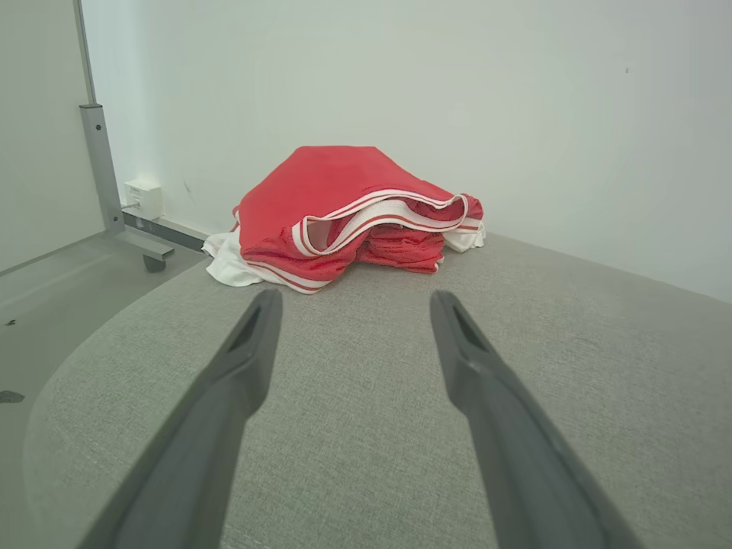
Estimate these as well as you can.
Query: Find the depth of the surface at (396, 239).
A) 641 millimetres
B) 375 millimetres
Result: B) 375 millimetres
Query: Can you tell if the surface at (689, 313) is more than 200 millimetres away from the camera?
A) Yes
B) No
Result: A) Yes
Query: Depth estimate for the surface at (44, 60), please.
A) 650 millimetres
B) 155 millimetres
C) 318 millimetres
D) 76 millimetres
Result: A) 650 millimetres
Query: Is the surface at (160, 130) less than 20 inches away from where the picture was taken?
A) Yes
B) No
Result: B) No
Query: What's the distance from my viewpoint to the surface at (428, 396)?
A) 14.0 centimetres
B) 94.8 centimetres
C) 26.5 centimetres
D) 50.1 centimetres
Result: C) 26.5 centimetres
